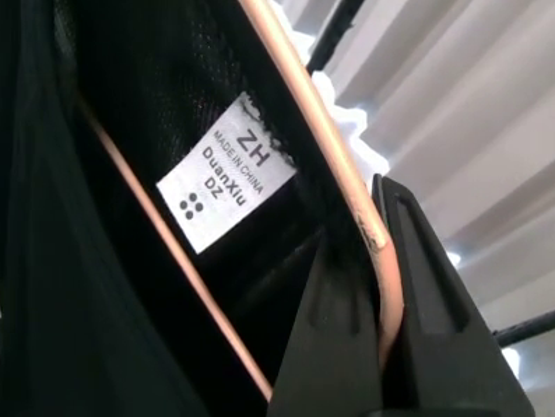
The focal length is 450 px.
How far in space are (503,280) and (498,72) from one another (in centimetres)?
58.5

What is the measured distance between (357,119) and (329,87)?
0.513 feet

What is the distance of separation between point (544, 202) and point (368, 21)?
800 millimetres

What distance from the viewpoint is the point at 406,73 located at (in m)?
1.411

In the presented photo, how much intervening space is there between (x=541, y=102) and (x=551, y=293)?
499 mm

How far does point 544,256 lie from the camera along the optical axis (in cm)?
112.4

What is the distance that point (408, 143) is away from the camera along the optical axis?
1.453 metres

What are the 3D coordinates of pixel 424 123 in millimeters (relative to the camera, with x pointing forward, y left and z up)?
(1400, -471, 271)

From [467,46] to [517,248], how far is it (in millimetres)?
578

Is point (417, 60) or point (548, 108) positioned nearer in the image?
point (548, 108)

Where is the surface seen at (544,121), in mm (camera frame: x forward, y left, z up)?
(1059, -671, 220)

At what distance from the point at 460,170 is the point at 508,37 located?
395 mm

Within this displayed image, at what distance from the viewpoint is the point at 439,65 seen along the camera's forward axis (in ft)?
4.219

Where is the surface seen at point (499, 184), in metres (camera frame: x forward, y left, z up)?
(1.203, -0.624, 0.069)

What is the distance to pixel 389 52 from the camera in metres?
1.439

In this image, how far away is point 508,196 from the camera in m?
1.189

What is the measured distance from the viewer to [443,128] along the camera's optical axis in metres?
1.319

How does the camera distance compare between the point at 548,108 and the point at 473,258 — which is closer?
the point at 548,108

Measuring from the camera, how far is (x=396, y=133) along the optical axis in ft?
4.885

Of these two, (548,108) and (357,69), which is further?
(357,69)

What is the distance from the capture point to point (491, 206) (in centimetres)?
124.4
